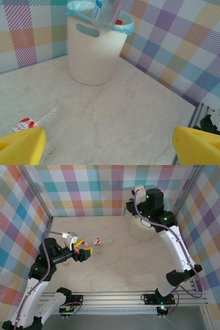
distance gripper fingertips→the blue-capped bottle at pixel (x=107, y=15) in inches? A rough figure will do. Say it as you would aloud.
Fifteen inches.
